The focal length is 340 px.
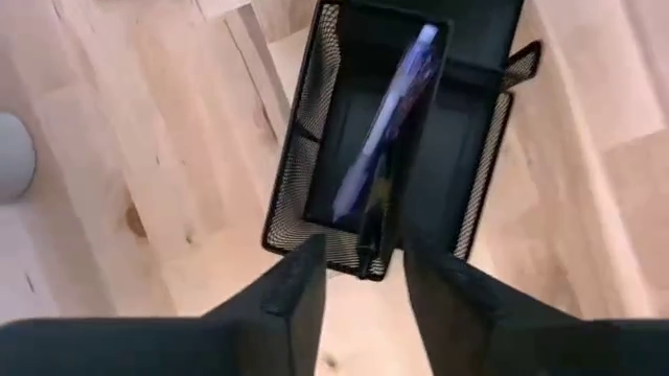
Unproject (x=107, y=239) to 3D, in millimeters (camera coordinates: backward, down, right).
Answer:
(-248, 36, -170)

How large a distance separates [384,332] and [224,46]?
0.750 ft

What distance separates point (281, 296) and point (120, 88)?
246 mm

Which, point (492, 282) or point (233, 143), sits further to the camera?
point (233, 143)

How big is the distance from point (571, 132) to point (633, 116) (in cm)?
4.0

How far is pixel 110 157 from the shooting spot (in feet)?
0.802

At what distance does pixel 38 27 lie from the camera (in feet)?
0.795

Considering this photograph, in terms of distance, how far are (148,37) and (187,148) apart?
0.274ft

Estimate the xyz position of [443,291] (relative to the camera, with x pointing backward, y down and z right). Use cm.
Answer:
(-7.7, 2.3, 2.4)

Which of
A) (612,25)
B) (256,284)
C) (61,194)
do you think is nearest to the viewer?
(256,284)

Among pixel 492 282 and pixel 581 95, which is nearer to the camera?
pixel 492 282

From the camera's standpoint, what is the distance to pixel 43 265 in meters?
0.253

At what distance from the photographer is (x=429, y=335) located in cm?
8.6

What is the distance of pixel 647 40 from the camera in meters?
0.213

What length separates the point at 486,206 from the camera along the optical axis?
227mm

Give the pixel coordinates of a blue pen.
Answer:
(392, 125)

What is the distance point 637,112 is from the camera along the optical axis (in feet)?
0.708

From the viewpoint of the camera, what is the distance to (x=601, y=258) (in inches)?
8.76
